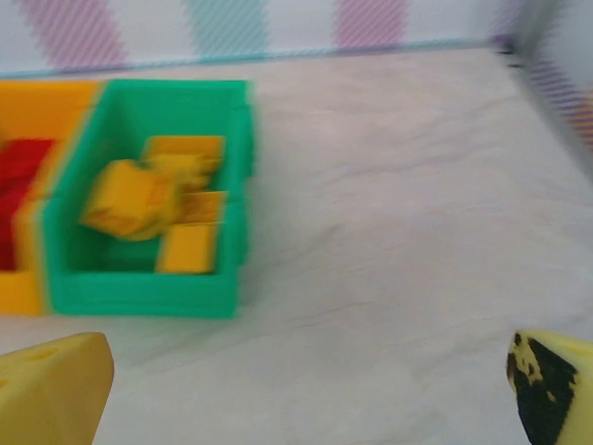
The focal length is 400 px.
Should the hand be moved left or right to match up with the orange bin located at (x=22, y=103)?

Left

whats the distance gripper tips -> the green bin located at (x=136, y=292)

19.4 cm

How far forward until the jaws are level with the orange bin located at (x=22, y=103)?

26.4 cm

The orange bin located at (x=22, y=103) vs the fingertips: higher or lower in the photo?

Higher

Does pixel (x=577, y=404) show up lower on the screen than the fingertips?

Yes

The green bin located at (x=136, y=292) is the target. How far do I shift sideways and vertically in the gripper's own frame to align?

10.8 cm left, 9.1 cm down

